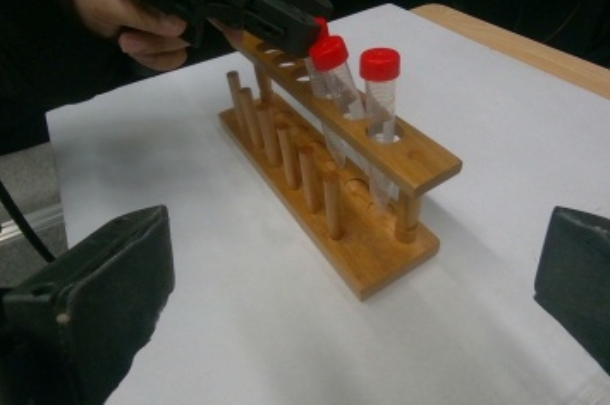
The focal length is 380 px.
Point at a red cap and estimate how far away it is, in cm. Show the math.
Pixel: (380, 57)
Opposite edges: (359, 65), (399, 65)
Apparent span = 399 - 359 = 40 px
Real span ≈ 2.0 cm
Distance = focal length · real span / apparent span = 380 · 2.0 / 40 = 19.0 cm
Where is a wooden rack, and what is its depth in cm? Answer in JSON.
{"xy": [375, 242], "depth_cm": 25.5}
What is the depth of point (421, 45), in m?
0.479
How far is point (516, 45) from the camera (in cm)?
50.3
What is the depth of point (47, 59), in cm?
24.9
